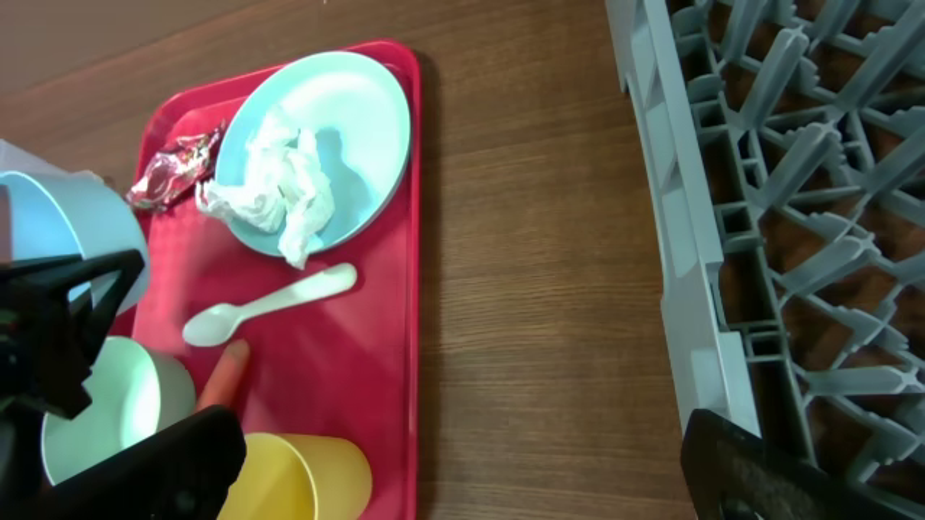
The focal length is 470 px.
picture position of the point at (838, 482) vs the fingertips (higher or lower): Lower.
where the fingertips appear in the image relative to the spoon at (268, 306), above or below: Below.
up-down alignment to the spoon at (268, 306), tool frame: 11.7 cm down.
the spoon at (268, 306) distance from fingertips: 31.3 cm.
